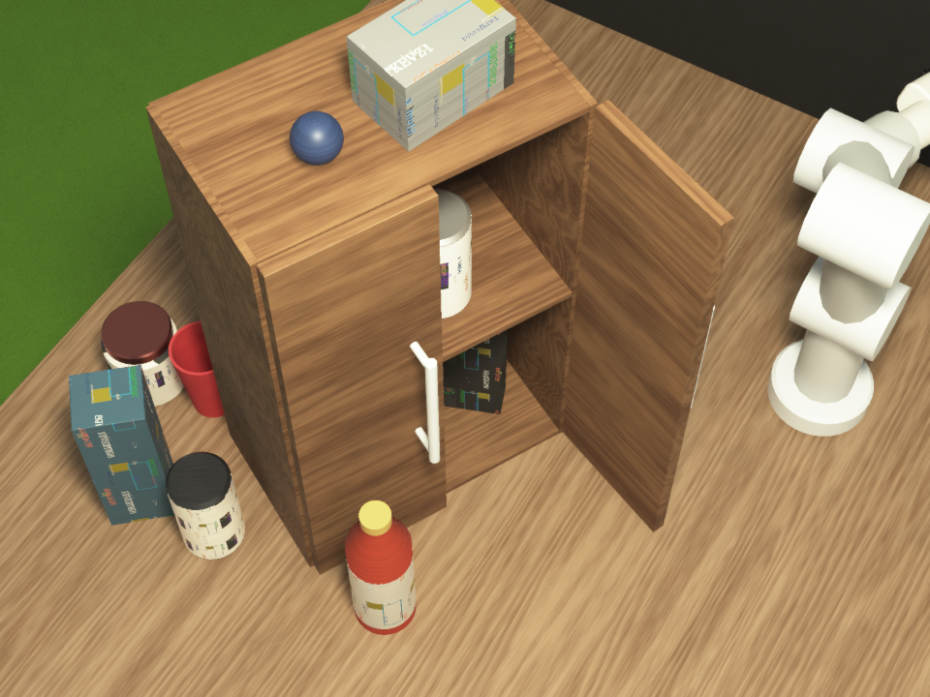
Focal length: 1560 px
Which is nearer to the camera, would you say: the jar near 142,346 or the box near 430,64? The box.
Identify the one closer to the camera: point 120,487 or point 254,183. Point 254,183.
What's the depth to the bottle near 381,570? 1.47m.
